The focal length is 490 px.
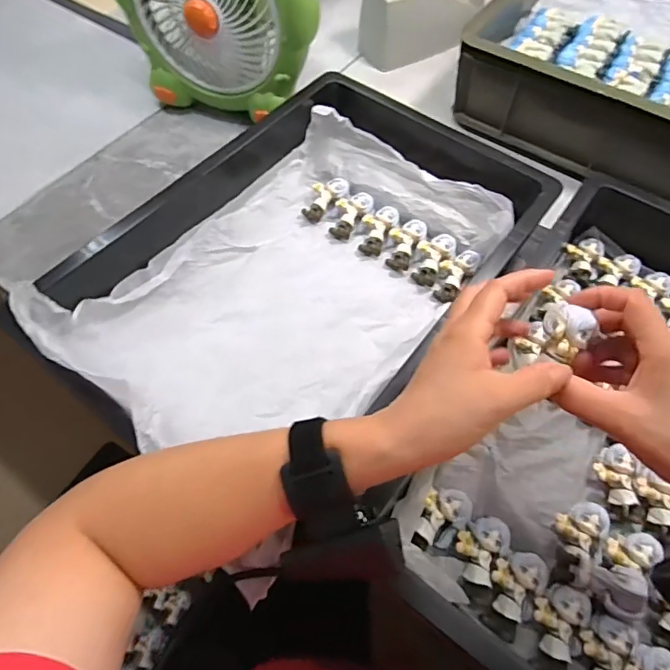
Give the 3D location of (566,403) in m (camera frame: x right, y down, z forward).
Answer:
(0.137, 0.039, 0.288)

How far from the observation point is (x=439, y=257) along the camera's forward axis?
0.502m

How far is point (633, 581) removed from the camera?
0.347 m

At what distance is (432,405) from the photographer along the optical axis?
0.871 ft

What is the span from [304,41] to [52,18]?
55.7 cm

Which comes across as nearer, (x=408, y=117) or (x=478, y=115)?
(x=408, y=117)

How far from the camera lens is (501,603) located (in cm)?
36.5

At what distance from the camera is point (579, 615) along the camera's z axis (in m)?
0.351

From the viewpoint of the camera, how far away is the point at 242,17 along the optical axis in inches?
20.55

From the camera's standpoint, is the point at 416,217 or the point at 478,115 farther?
the point at 478,115

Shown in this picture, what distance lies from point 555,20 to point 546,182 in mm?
304

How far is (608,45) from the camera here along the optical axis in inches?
22.72

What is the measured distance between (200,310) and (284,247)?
111 mm

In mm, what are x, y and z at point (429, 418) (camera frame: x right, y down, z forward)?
(51, 43, 263)

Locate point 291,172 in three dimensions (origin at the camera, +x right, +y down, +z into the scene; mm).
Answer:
(-50, -192, 567)

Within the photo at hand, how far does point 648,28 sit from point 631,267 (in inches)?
14.86

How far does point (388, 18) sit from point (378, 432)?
58.6 centimetres

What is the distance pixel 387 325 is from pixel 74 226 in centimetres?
37.0

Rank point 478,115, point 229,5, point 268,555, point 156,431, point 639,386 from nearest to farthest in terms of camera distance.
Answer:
point 639,386 < point 268,555 < point 156,431 < point 229,5 < point 478,115

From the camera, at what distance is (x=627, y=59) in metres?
0.569

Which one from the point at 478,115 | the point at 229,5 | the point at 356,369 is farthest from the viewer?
the point at 478,115

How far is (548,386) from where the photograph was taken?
276 mm

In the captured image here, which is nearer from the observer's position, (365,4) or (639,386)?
(639,386)
